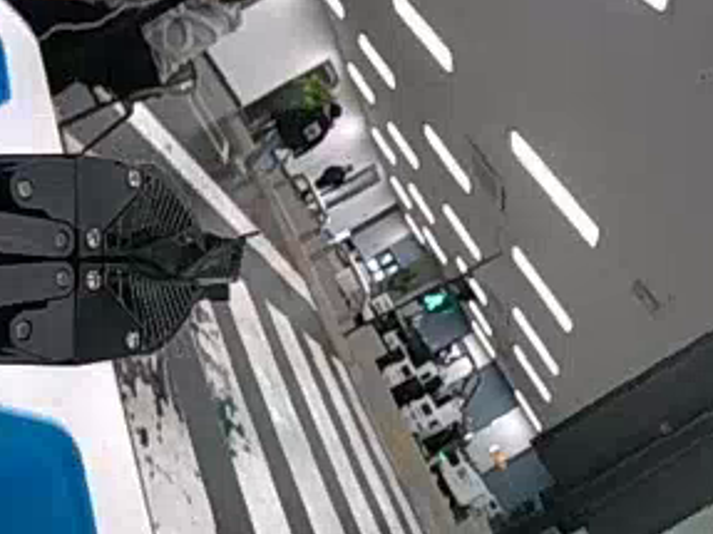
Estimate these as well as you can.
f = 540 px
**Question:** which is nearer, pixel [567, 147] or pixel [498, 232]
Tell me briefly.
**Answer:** Pixel [567, 147] is nearer the lens.

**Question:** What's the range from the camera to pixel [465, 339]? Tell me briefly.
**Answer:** Depth: 28.5 ft.

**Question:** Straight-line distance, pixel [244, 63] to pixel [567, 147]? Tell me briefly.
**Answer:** It's about 17.6 ft.

